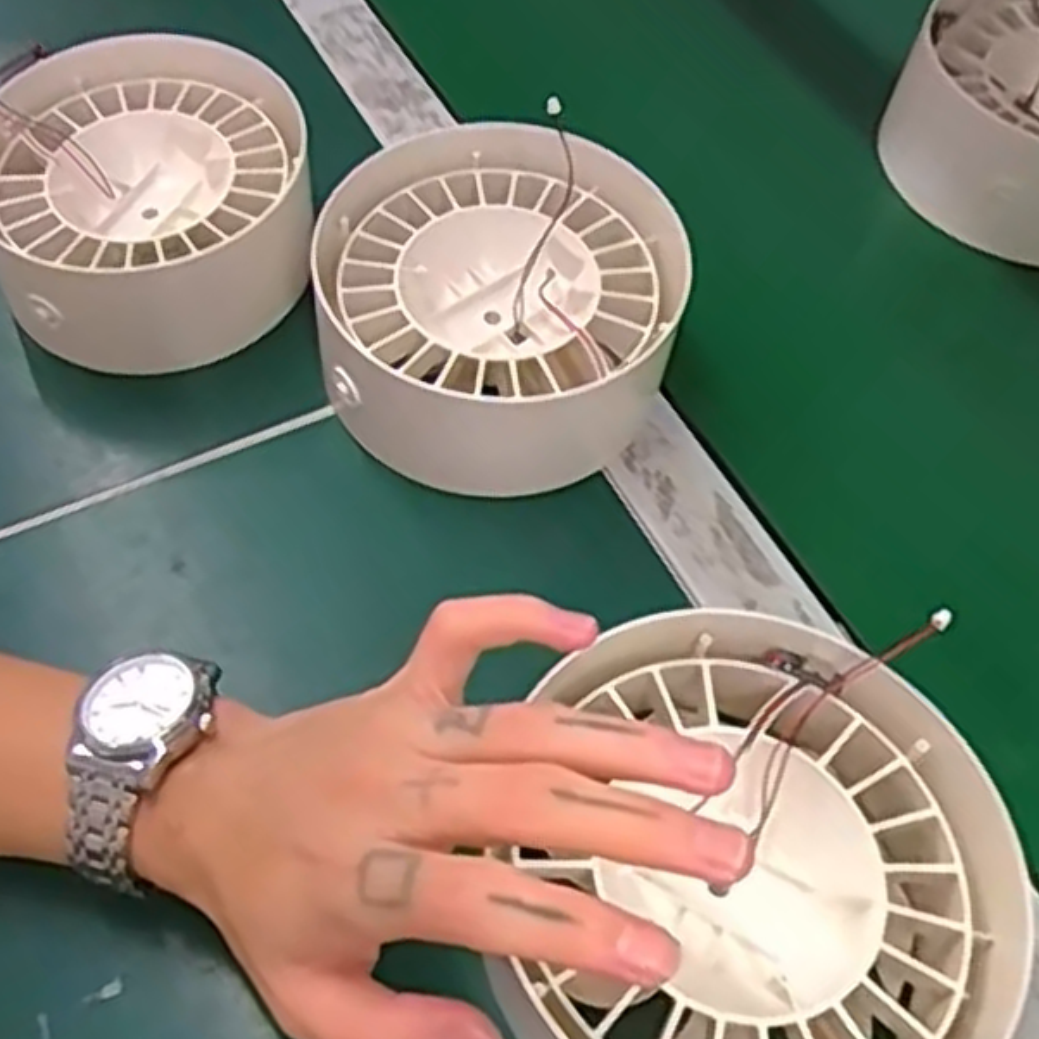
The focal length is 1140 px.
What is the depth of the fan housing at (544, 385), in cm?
45.3
